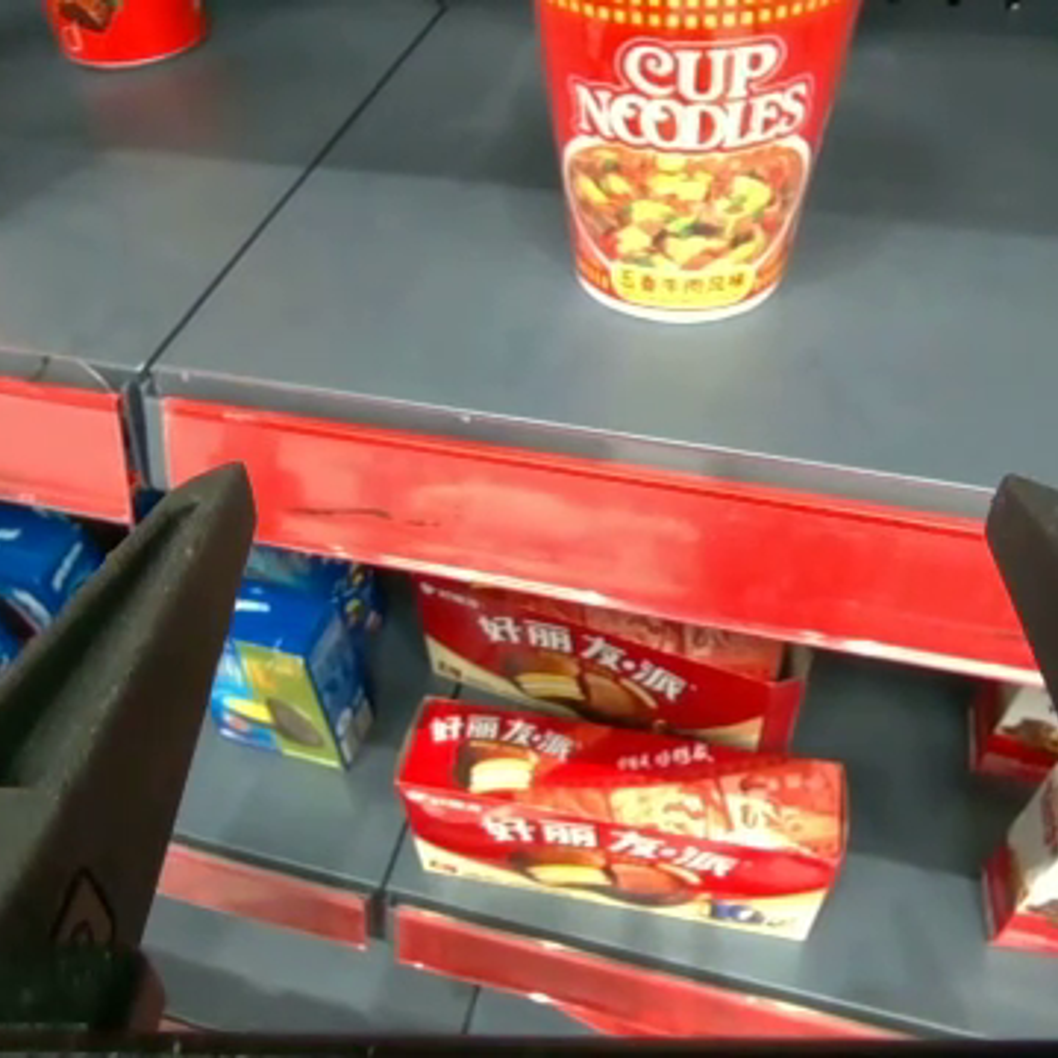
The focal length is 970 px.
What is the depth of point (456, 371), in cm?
29.0
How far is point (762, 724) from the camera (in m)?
0.593
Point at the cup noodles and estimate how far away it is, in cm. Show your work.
Location: (689, 148)
Endpoints: (559, 161), (815, 161)
Size in pixels = 815 - 559 = 256 px
Physical size ≈ 7.2 cm
Distance from the camera = focal length × physical size / size in pixels = 970 × 7.2 / 256 = 27.3 cm
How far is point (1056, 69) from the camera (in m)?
0.412
